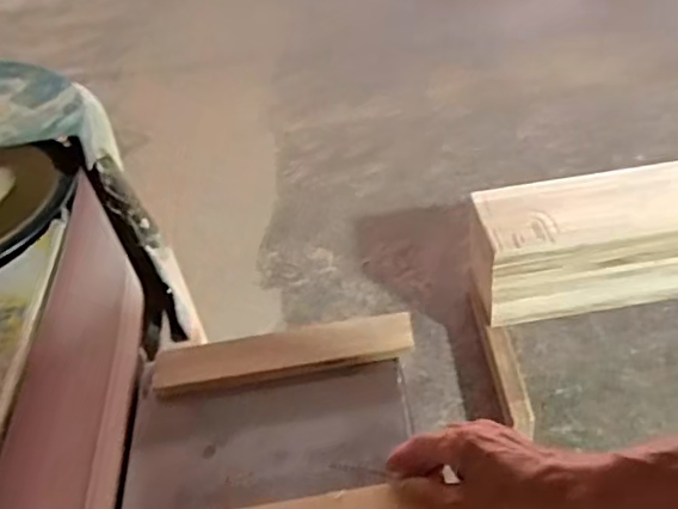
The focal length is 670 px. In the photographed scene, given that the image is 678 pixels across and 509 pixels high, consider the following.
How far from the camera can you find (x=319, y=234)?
1940 millimetres

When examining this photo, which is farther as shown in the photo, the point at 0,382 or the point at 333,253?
the point at 333,253

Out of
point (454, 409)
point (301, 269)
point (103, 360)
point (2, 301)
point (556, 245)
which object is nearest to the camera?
point (2, 301)

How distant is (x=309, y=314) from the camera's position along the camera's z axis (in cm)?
184.3

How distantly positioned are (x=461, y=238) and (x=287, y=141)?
69.6 centimetres

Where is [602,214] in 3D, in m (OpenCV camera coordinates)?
(0.564, -0.086, 1.394)

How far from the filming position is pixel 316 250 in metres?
1.907

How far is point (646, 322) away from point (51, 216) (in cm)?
141.4

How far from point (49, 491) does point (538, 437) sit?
112.0 cm

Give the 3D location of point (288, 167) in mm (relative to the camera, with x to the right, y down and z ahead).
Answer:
(-157, -271, 2114)

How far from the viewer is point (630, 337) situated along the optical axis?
157.1 cm

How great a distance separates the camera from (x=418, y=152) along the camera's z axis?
219.0 cm

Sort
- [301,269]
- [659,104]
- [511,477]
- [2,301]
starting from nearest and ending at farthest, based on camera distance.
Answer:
[511,477] < [2,301] < [301,269] < [659,104]

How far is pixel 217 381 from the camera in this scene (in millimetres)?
632

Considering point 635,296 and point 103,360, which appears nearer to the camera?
point 103,360

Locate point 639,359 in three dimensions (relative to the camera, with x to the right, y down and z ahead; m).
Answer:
(0.674, 0.235, 1.451)

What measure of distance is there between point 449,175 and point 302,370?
1520mm

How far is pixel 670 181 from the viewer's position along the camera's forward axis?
4.588 feet

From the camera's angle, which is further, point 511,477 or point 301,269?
point 301,269

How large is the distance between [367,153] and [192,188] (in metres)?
0.717

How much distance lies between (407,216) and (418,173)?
22.4 cm

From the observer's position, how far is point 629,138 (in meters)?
2.028

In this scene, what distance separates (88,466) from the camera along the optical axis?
0.540 metres
